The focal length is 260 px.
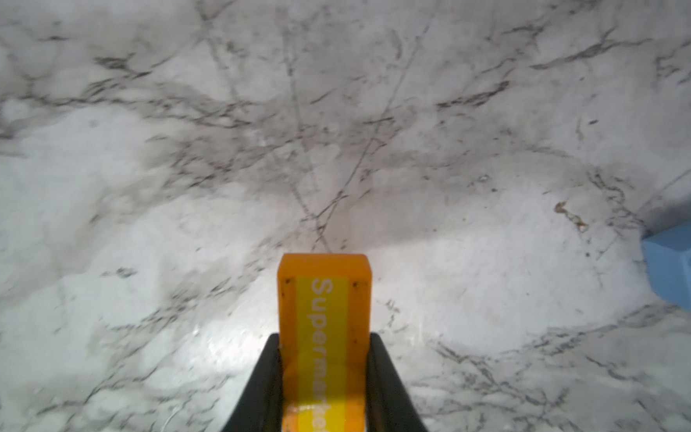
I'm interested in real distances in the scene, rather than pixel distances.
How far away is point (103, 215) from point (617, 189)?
23.9 centimetres

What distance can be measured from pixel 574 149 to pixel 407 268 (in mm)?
88

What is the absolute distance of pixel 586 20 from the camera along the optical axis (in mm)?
109

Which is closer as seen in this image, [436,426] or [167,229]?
[167,229]

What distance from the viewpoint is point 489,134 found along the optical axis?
0.118 metres

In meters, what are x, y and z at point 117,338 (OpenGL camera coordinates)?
(-0.121, -0.061, -0.134)

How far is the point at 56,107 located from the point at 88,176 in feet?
0.102

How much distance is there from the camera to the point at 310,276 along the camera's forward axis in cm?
7.4

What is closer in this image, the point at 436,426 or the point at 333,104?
the point at 333,104

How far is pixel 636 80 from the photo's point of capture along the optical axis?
0.379 ft

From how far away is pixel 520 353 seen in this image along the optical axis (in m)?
0.144

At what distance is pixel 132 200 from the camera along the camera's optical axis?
11.8 cm

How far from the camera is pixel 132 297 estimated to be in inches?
5.09

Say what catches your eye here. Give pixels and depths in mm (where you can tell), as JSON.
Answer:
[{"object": "orange brick", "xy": [324, 299], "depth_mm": 75}, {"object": "light blue block", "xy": [680, 267]}]

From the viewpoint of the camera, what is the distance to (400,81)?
11.1 cm

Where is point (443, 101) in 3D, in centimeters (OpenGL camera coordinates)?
(4.2, 4.7, -11.4)

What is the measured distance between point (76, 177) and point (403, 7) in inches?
6.47
